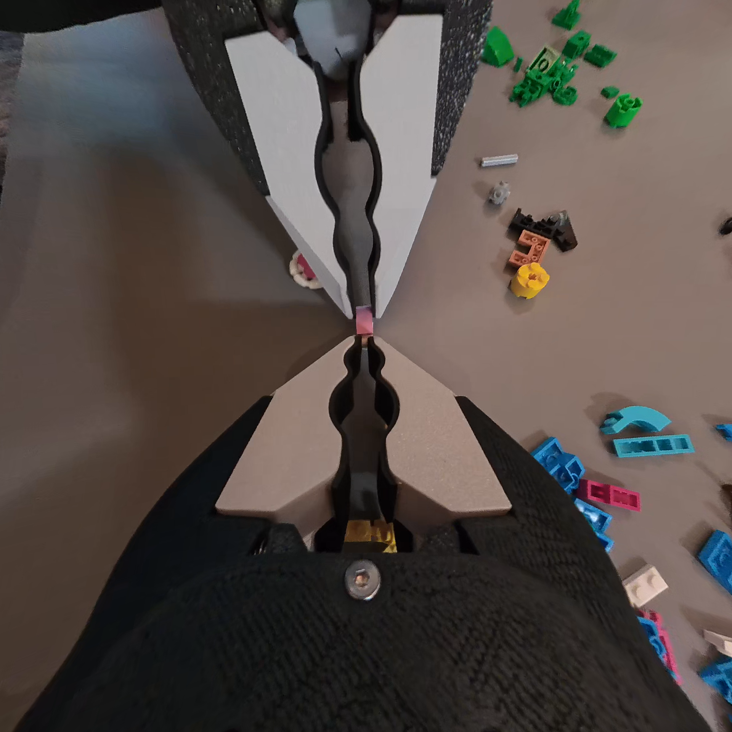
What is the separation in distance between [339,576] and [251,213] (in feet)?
0.670

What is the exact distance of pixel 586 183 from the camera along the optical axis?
193 millimetres

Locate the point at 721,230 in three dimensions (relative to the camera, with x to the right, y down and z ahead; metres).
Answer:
(0.206, -0.079, 0.178)

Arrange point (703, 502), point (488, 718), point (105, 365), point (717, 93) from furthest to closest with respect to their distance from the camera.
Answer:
point (717, 93), point (105, 365), point (703, 502), point (488, 718)

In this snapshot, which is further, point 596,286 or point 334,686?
point 596,286

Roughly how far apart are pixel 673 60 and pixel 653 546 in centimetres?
33.1

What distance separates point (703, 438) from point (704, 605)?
0.069 m

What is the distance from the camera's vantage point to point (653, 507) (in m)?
0.136

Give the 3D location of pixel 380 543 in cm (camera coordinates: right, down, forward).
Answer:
(0.6, 7.7, 13.4)

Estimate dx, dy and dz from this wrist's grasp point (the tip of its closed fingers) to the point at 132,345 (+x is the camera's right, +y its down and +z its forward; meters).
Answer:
(-0.126, 0.002, 0.014)

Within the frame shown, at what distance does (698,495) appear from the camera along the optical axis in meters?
0.137

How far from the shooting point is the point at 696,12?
0.241 m

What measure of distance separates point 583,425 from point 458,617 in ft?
0.450

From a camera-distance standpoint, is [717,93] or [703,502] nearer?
[703,502]

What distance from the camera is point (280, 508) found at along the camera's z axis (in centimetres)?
6.4

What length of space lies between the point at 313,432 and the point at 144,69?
331 millimetres

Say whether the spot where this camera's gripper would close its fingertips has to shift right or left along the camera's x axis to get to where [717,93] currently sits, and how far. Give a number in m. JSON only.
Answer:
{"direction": "right", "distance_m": 0.244}

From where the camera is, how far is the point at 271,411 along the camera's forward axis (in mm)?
91

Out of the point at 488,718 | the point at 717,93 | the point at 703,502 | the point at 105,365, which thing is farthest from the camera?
the point at 717,93

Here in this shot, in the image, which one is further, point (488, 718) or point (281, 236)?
point (281, 236)

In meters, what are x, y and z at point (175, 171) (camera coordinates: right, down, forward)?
(-0.127, -0.130, 0.205)

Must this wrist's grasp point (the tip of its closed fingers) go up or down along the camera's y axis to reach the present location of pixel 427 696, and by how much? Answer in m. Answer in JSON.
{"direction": "down", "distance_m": 0.055}

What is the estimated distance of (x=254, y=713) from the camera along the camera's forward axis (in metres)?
0.038

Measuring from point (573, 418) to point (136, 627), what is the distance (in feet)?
0.559

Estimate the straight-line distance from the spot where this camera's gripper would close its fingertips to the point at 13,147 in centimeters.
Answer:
28.9

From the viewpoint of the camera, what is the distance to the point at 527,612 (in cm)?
4.6

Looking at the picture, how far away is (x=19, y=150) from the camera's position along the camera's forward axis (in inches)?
8.43
